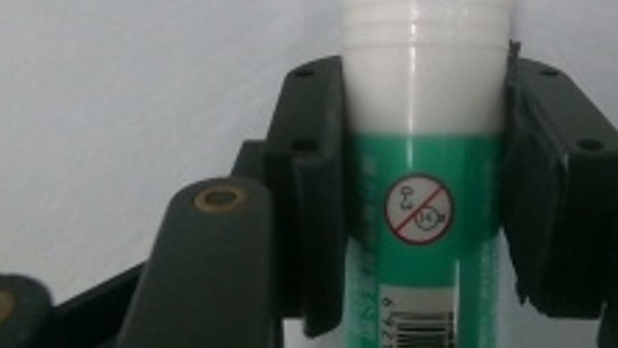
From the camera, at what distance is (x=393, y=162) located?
7.6 centimetres

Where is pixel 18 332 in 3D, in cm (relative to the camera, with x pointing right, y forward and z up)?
(-2.6, 5.7, -1.4)

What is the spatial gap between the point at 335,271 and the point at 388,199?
1.1 centimetres

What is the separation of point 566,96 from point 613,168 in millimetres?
16

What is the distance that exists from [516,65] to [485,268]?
0.03 metres

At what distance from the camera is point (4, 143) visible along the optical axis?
0.413ft

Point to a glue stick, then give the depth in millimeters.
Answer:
(424, 251), 77 millimeters

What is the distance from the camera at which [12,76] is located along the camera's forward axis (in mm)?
124

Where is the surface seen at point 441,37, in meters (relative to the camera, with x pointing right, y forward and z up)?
(0.017, 0.075, 0.017)

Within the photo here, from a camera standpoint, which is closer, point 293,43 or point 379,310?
point 379,310

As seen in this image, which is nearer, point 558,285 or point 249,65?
point 558,285

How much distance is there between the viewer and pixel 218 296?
0.06 metres

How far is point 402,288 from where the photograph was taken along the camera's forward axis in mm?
78

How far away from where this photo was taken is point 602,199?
0.223 feet

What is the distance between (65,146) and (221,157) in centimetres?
3.1

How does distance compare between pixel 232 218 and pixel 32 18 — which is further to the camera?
pixel 32 18

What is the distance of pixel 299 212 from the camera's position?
0.242 ft

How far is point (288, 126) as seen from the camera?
0.262ft
